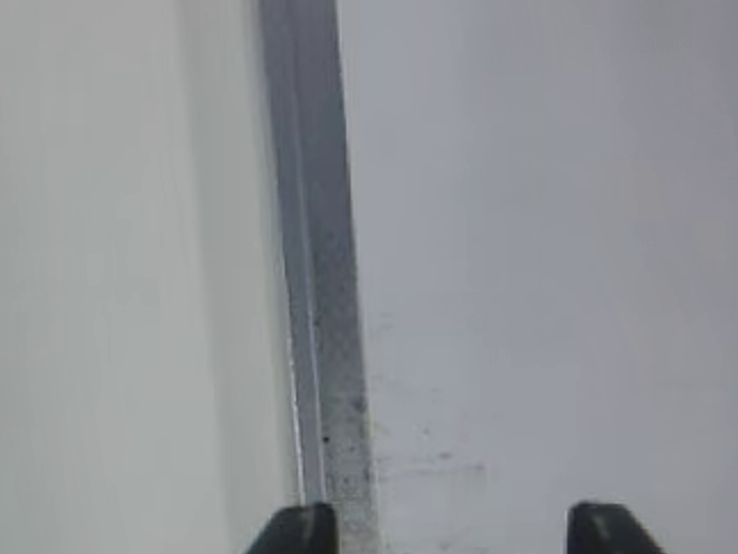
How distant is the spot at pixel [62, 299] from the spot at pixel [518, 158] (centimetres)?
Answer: 10.6 cm
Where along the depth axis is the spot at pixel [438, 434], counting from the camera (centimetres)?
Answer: 25.8 cm
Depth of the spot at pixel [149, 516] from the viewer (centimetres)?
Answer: 25.0 cm
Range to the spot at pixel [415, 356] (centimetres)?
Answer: 25.6 cm
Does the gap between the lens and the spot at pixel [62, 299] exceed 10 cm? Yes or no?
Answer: yes
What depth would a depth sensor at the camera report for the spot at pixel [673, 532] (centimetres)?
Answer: 26.8 cm
